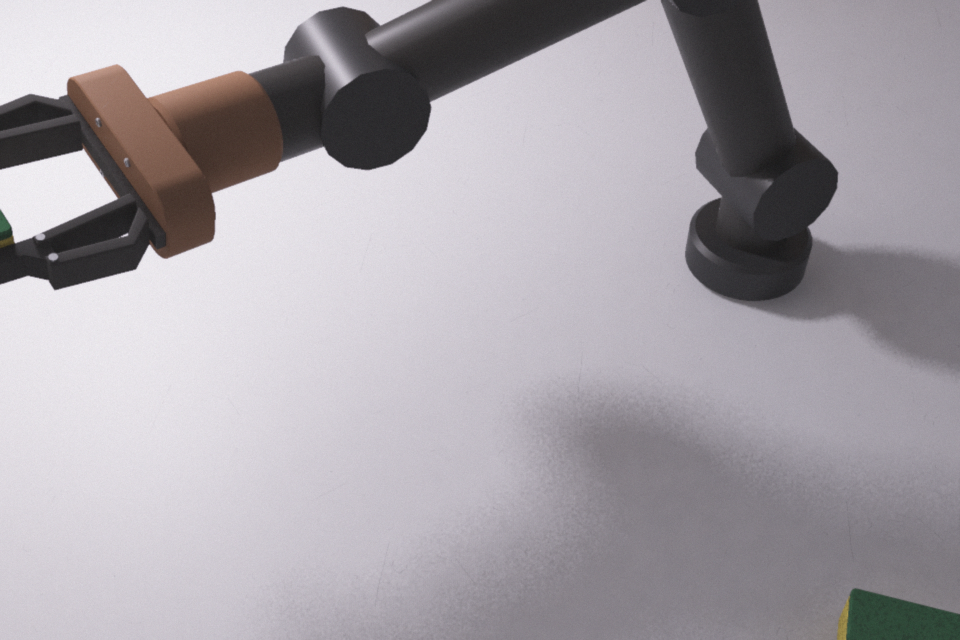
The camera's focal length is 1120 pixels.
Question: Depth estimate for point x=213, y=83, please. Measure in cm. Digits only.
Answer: 64.5

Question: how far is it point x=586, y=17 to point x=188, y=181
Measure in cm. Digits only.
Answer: 24.9

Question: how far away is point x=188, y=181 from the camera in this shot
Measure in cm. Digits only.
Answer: 60.2

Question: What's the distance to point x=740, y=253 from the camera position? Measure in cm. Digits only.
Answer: 85.3

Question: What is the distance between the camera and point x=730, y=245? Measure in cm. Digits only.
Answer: 85.8

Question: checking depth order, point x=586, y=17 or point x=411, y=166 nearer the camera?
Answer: point x=586, y=17

